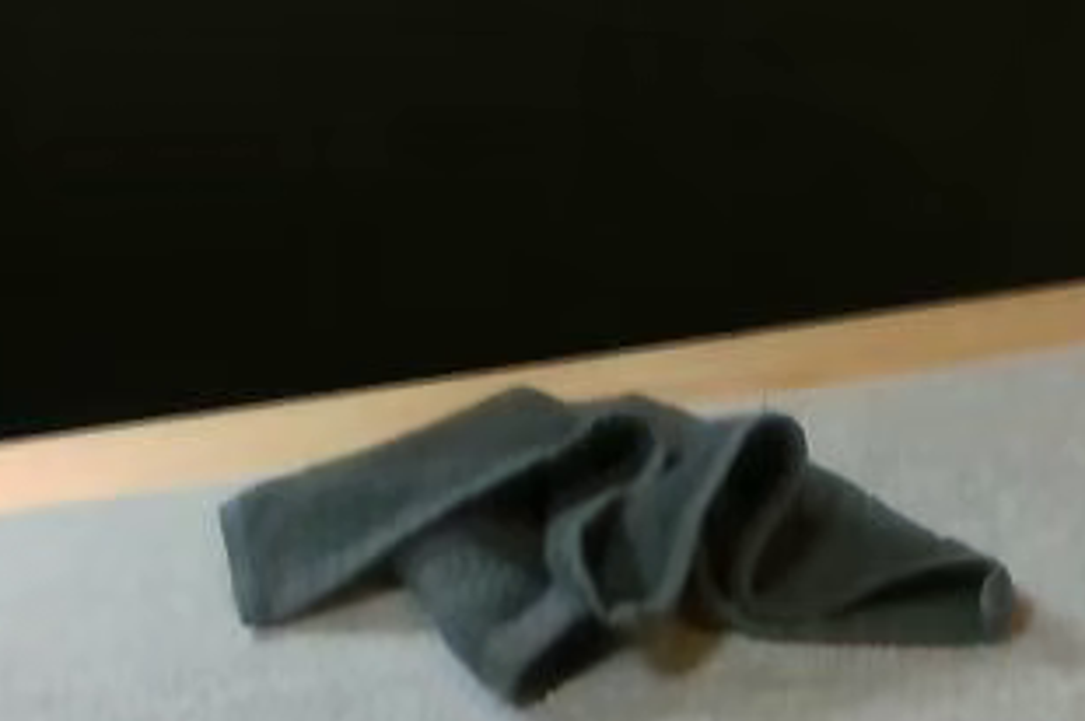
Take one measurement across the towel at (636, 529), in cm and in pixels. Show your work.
Real size: about 22.8 cm
Endpoints: (233, 582), (871, 499)
Size in pixels = sqrt((871 - 233)^2 + (582 - 499)^2) = 643 px
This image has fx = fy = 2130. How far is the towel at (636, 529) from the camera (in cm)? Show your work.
Depth = focal length * real size / size in pixels = 2130 * 22.8 / 643 = 75.5 cm
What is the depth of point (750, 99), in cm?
127.7
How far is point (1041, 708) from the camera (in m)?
0.66
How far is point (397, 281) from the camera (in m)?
1.34
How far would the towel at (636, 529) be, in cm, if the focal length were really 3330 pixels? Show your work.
Depth = focal length * real size / size in pixels = 3330 * 22.8 / 643 = 118.1 cm
